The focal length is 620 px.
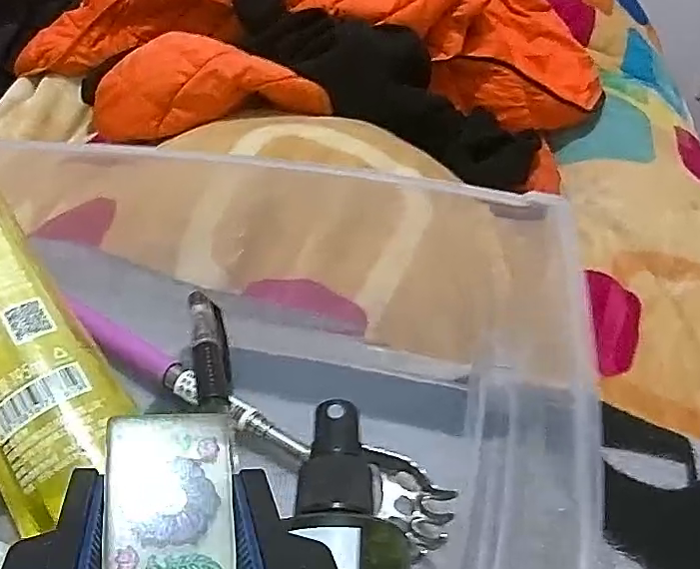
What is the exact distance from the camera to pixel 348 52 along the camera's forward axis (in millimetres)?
495

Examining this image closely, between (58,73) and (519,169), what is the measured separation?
0.531 m

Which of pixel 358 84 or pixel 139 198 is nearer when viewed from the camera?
pixel 139 198

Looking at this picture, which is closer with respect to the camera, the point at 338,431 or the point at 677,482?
the point at 338,431

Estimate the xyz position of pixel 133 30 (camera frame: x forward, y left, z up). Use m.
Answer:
(0.642, 0.232, 0.300)

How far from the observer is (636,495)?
0.185 m

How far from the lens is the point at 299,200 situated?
19.6 cm

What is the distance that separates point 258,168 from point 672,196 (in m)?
0.521

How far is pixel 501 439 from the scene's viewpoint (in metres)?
0.198

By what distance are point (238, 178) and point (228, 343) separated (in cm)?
6.7

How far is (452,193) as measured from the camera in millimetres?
186

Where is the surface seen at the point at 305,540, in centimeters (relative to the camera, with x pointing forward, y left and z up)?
(9.5, 0.6, -4.2)

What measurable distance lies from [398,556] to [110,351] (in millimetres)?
131

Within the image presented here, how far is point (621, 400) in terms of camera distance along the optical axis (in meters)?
0.432

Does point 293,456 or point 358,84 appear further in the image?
point 358,84

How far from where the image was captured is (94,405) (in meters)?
0.145

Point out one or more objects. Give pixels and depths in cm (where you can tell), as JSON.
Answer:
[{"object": "small dark-capped spray bottle", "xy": [335, 474], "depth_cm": 15.6}, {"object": "black pen", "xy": [210, 349], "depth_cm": 20.1}, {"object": "purple pen", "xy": [123, 349]}]

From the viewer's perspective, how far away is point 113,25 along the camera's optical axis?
639mm
